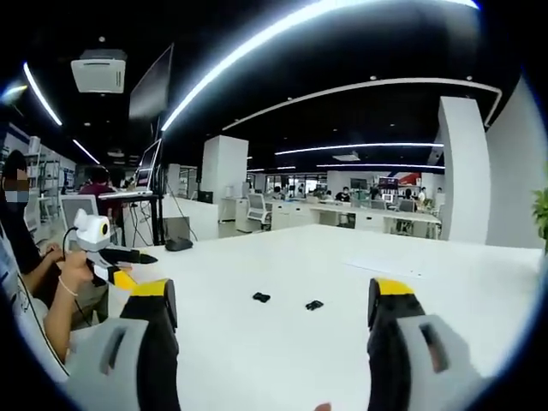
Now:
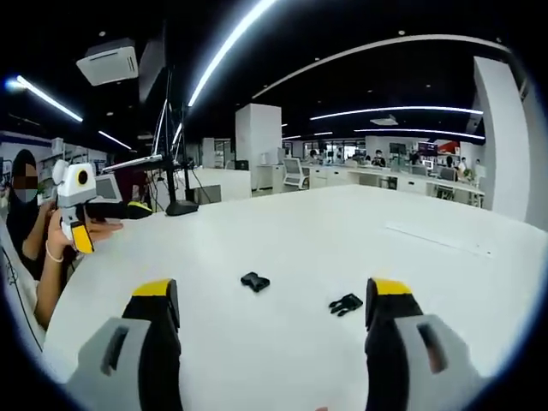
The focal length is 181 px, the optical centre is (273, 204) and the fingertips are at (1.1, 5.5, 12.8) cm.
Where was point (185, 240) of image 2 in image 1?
[187, 272]
